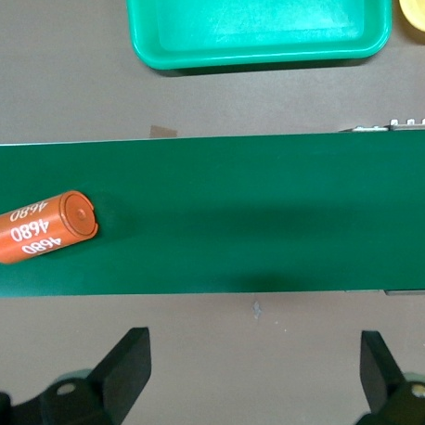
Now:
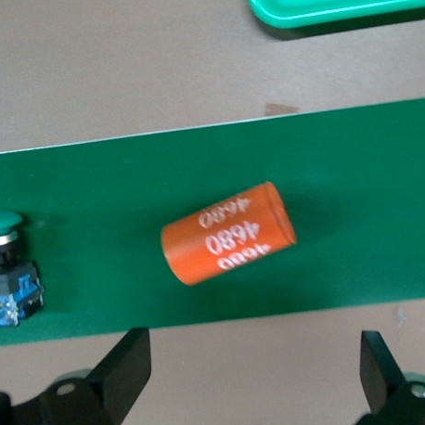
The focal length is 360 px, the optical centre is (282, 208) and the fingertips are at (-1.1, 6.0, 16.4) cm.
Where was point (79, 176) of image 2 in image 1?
out of view
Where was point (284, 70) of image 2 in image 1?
[165, 101]
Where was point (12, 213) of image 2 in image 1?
out of view
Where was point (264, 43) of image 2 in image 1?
[150, 77]
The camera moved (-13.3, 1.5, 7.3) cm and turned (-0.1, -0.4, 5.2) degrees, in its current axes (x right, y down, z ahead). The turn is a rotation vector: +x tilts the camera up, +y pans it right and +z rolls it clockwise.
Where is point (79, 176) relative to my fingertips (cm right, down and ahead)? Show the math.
In image 1: out of view, so can't triangulate
Depth ≈ 25.6 cm
Right of the camera ≈ -14.6 cm
Down from the camera ≈ -2.3 cm
From the fingertips = (right, down, depth) - fingertips = (-14.6, -2.3, 25.6) - (-1.1, 6.0, 16.4) = (-13.5, -8.3, 9.2) cm
Between the fingers? no
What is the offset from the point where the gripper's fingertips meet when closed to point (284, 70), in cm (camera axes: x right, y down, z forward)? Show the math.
In image 1: (165, 101)
Lens distortion: small
Without the rotation = (165, 101) rotated by (0.1, 0.4, -5.2) degrees = (158, 111)
Shift in x = 158 - 284 = -126 px
Pixels from centre = 158 - 282 = -124 px
Depth = (focal length * move right - pixels from centre * move ahead) / shift = (360 * (-13.3) - (-124) * 7.3) / (-126) = (-4788 - (-905.2)) / (-126) = -3882.8 / (-126) = 30.8 cm
Right of the camera = (x - centre x) * depth / focal length = (284 - 282) * 30.8 / 360 = 0.2 cm
Down from the camera = (y - centre y) * depth / focal length = (70 - 208) * 30.8 / 360 = -11.8 cm
From the fingertips = (right, down, depth) - fingertips = (0.2, -11.8, 30.8) - (-1.1, 6.0, 16.4) = (1.3, -17.8, 14.4) cm
Between the fingers? no
